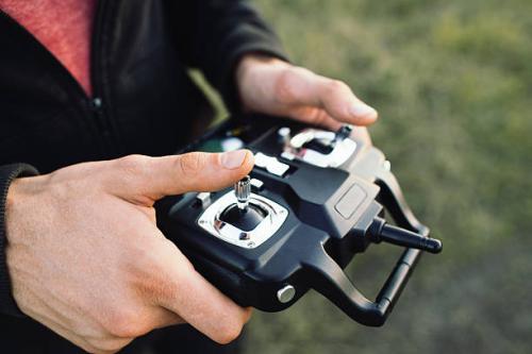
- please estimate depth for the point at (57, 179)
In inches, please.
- 17.3 in
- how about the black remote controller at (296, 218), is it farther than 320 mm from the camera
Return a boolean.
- true
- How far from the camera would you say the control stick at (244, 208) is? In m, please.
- 0.453 m
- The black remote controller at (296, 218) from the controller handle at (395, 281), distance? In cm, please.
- 6.4 cm
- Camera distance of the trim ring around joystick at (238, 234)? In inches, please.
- 17.3 in
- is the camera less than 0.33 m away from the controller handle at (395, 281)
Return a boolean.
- false
